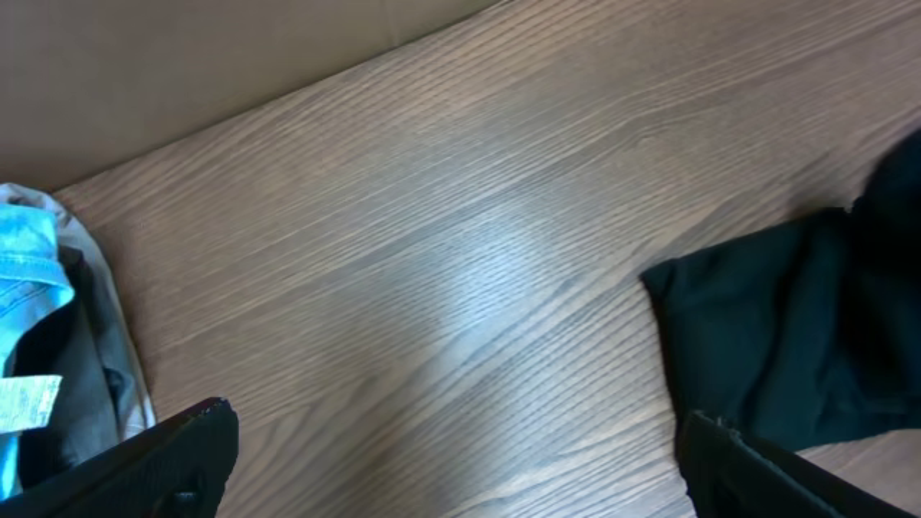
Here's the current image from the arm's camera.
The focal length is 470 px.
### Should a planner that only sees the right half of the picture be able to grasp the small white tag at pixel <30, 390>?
No

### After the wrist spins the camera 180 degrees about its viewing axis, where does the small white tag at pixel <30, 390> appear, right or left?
Right

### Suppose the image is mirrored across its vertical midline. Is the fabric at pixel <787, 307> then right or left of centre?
Left

